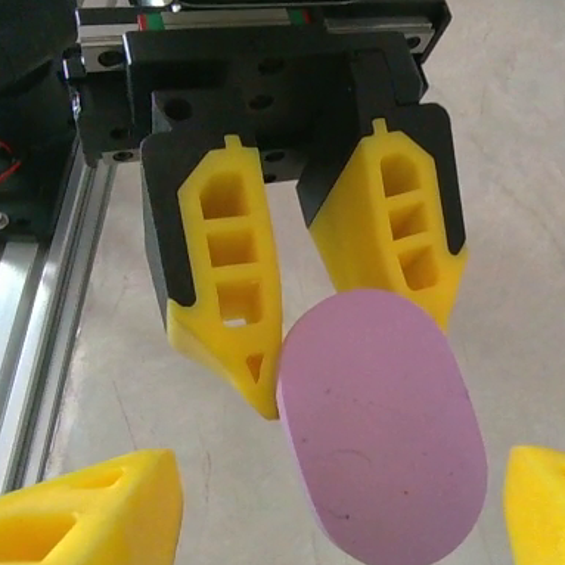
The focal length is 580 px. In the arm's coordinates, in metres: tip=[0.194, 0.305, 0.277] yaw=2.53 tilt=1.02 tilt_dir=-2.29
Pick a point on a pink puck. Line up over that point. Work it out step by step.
Pink puck: at (375, 407)
Going straight down, the gripper lands at: (323, 503)
Offset right in the picture ≈ 0.011 m
Offset up in the picture ≈ 0.017 m
Picture right, in the arm's axes = (cos(yaw), sin(yaw)) = (cos(2.53), sin(2.53)) = (-0.819, 0.574)
Picture up, in the arm's axes = (-sin(yaw), cos(yaw)) = (-0.574, -0.819)
Move = offset right × picture right + offset up × picture up = 0.011 × (-0.819, 0.574) + 0.017 × (-0.574, -0.819) = (-0.019, -0.008) m
Target = tip + move = (0.194, 0.305) + (-0.019, -0.008) = (0.175, 0.297) m
Length of the move = √((-0.019)² + (-0.008)²) = 0.021 m
Lined up already (within 0.02 m)? 0.021 ≥ 0.02, so no
